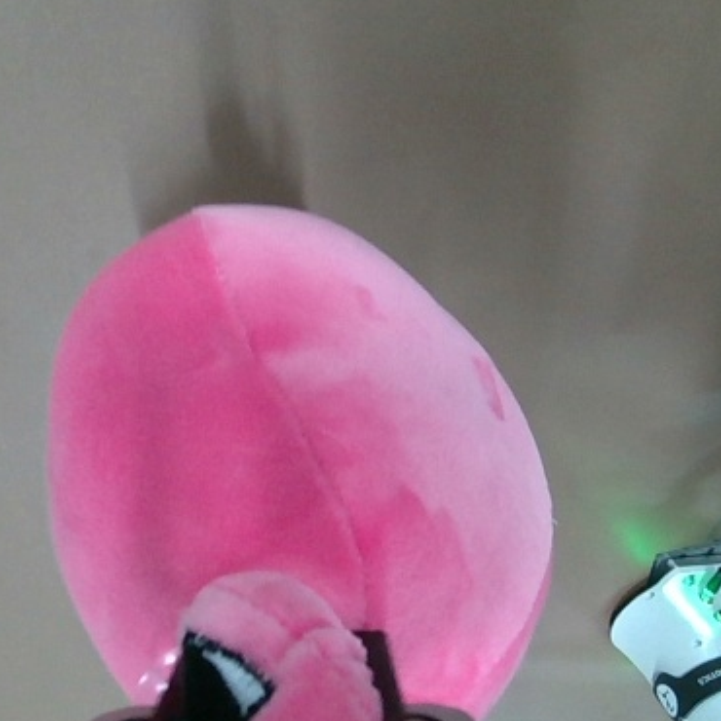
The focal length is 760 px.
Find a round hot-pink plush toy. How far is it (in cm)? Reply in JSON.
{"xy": [283, 431], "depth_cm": 16.5}
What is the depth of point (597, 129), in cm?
58.6
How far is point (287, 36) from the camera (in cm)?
49.5
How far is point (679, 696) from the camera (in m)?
0.862
